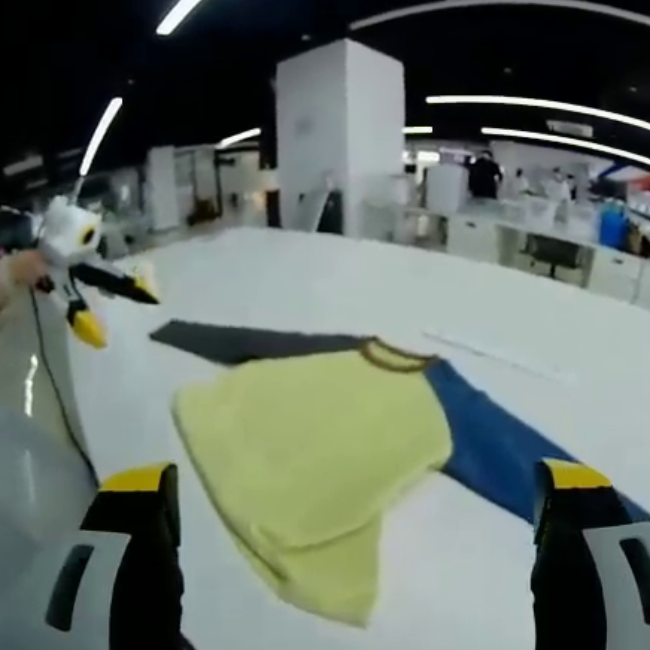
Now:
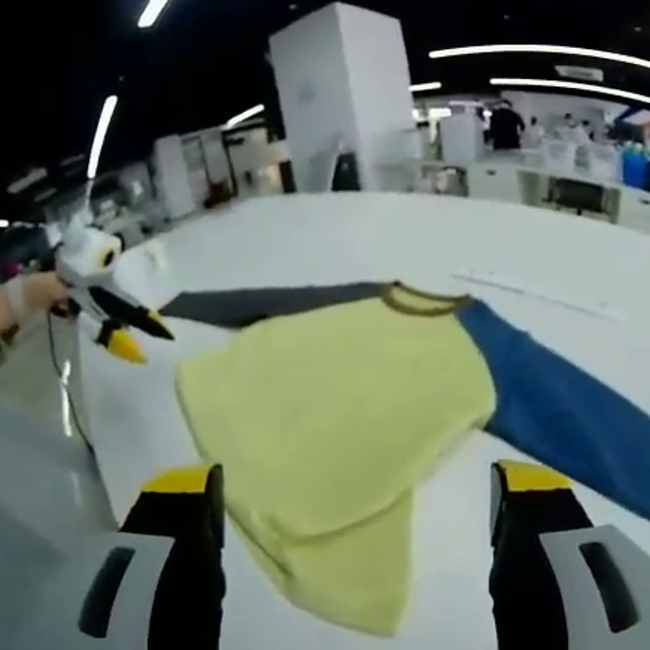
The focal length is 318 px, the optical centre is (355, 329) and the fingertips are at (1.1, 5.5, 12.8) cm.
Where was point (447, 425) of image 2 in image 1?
[411, 465]
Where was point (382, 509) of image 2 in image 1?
[357, 528]
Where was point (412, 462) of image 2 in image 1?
[381, 493]
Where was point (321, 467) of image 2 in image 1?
[307, 493]
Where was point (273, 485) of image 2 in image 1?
[268, 504]
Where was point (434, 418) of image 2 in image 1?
[400, 459]
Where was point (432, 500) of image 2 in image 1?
[397, 524]
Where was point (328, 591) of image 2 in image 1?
[313, 590]
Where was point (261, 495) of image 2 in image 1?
[258, 512]
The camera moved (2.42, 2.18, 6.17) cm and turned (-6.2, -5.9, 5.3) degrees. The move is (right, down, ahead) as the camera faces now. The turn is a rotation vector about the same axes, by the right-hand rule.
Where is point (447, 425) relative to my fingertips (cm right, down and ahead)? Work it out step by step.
Same point in image 1: (411, 465)
Lens distortion: small
With the camera's turn undone = (411, 465) rotated by (6.2, 5.9, -5.3) degrees = (453, 422)
Shift in x = 453 - 447 = 6 px, too small to triangulate
Depth by eye ~ 25.3 cm
Right of the camera ~ 7.9 cm
Down from the camera ~ 8.1 cm
Offset = (right, down, depth) - fingertips = (7.9, 8.1, 25.3) - (1.1, 5.5, 12.8) = (6.8, 2.6, 12.5) cm
Between the fingers? no
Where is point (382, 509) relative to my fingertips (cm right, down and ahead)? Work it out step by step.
Same point in image 1: (357, 528)
Lens distortion: too large to triangulate
Depth by eye ~ 20.3 cm
Right of the camera ~ 1.9 cm
Down from the camera ~ 13.0 cm
Offset = (right, down, depth) - fingertips = (1.9, 13.0, 20.3) - (1.1, 5.5, 12.8) = (0.8, 7.5, 7.5) cm
Between the fingers? no
